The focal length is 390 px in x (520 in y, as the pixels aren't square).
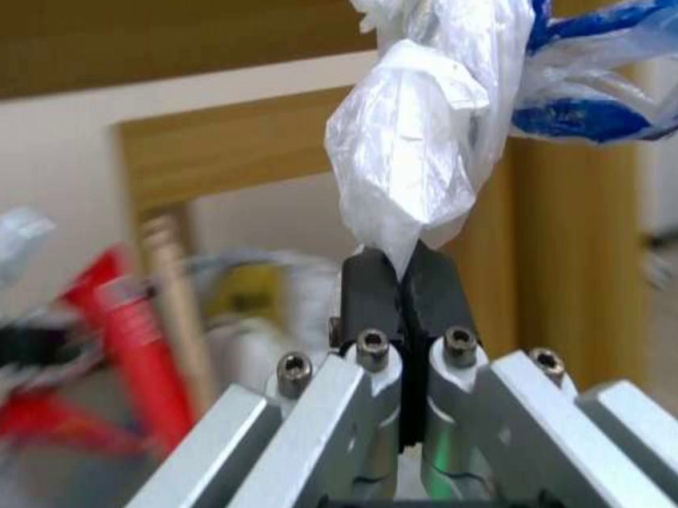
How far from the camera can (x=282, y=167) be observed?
1.787 ft

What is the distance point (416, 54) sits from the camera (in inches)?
5.10

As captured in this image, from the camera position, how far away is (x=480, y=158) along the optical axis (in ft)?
0.427

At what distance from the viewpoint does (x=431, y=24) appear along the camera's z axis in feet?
0.452

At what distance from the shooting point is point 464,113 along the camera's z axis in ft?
0.410

